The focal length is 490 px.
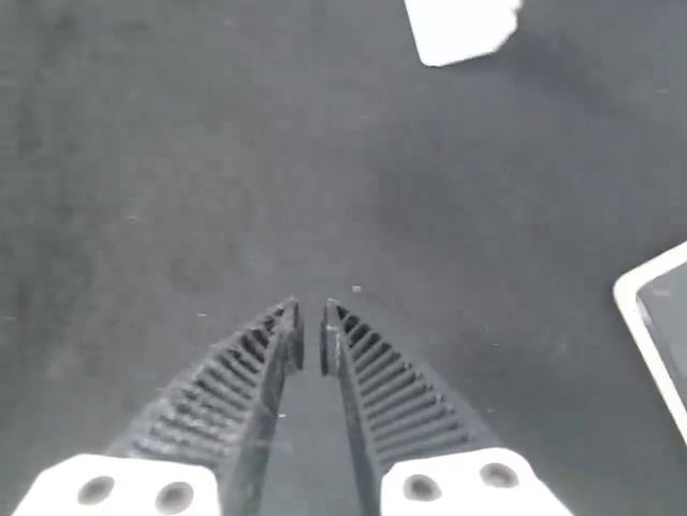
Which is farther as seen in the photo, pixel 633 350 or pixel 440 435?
pixel 633 350

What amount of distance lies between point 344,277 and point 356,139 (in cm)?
5.5

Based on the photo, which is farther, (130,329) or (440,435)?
(130,329)

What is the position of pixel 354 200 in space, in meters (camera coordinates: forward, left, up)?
(0.190, -0.006, 0.020)

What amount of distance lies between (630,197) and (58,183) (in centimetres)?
22.1

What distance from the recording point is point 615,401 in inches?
7.39

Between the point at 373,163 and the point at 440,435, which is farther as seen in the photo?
the point at 373,163

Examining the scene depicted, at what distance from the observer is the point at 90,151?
189 millimetres

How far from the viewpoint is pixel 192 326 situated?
188 millimetres

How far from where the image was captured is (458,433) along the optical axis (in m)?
0.09

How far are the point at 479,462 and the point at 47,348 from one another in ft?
0.56

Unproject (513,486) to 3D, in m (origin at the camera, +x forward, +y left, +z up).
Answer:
(0.076, -0.027, -0.036)

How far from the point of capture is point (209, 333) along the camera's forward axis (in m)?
0.19

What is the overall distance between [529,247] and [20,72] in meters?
0.21

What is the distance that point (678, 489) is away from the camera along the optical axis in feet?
0.61

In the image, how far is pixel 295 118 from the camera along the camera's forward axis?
191mm

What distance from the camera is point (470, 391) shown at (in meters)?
0.19

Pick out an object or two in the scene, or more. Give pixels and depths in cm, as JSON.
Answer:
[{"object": "white socket block", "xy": [462, 26], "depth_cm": 19.2}]
